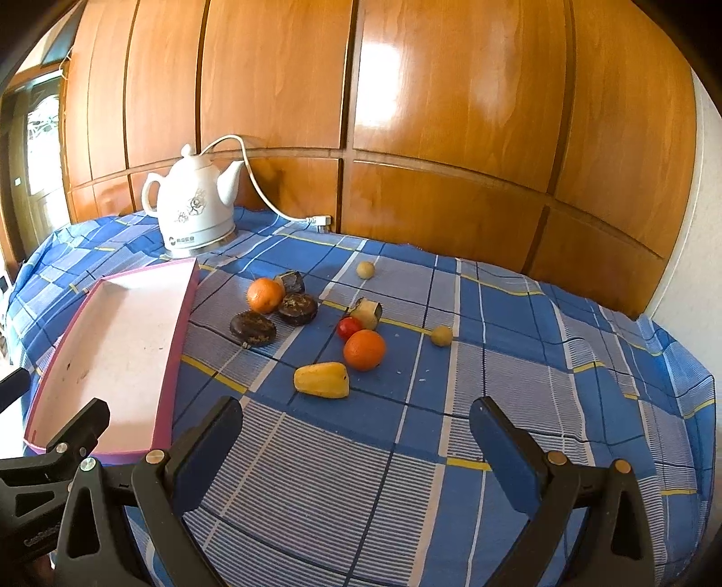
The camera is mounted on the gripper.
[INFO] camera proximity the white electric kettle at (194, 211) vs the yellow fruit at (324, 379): yellow fruit
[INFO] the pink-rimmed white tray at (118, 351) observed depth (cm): 23
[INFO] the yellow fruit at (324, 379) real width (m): 0.03
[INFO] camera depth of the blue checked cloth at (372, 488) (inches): 7
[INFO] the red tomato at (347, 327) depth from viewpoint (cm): 29
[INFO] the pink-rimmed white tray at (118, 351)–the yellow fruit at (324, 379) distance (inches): 10
